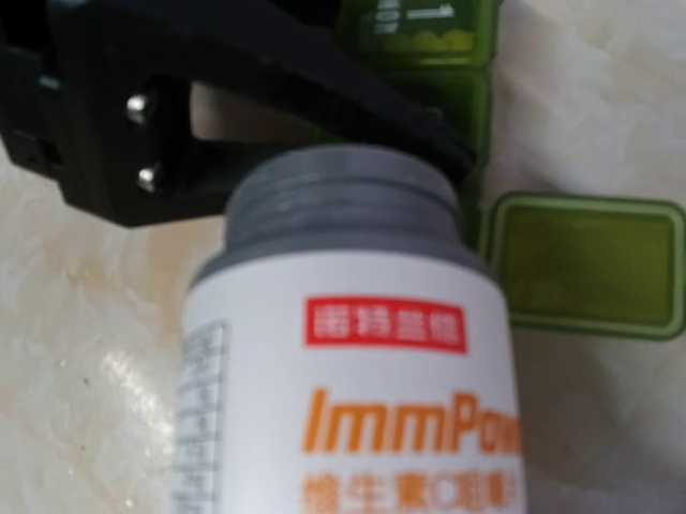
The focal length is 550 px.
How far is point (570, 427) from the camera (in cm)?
11.3
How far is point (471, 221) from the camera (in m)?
0.11
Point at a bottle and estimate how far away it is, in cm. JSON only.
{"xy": [348, 372], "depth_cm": 5.8}
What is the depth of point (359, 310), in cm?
6.1
